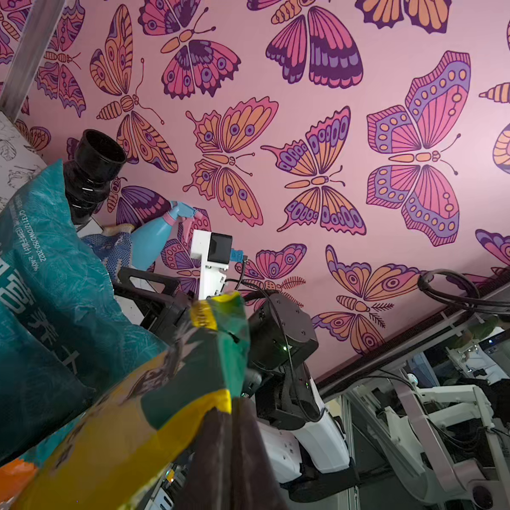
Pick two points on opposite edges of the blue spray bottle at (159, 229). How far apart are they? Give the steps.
True span ≈ 16.6 cm
Opposite edges: (131, 258), (186, 204)
Span in pixels = √((186 − 131)² + (258 − 204)²) = 77 px
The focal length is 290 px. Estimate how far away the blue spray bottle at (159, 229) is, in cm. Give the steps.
Distance = focal length × true span / span in pixels = 290 × 16.6 / 77 = 62.5 cm
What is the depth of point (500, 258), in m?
0.50
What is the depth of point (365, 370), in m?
0.60
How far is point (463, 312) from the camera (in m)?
0.51
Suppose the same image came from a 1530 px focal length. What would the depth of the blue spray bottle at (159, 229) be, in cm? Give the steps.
Distance = focal length × true span / span in pixels = 1530 × 16.6 / 77 = 329.8 cm
